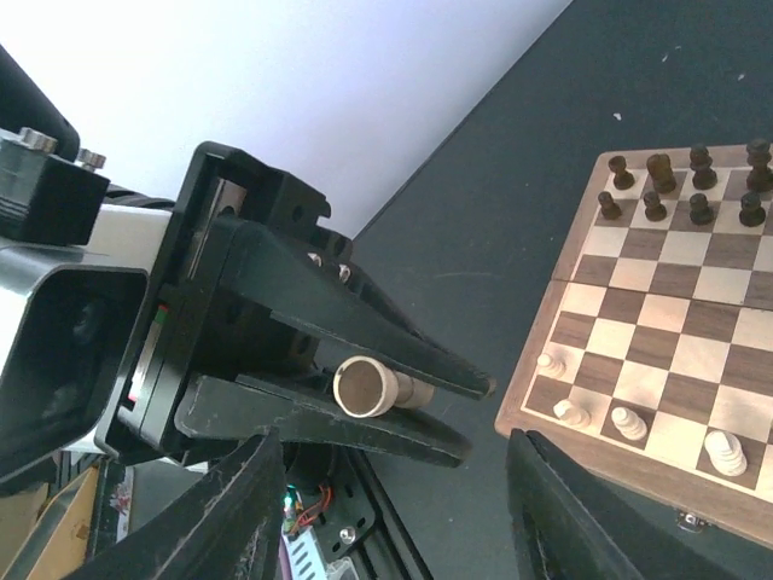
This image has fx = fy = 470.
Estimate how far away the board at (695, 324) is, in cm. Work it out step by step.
Real size ≈ 21.6 cm
Endpoints: (632, 488), (737, 218)
Size in pixels = √((737 - 632)² + (488 - 218)²) = 290 px
Depth = focal length · real size / size in pixels = 470 · 21.6 / 290 = 35.0 cm
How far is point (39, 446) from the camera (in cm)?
9.6
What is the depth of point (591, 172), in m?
0.483
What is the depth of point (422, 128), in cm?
70.6
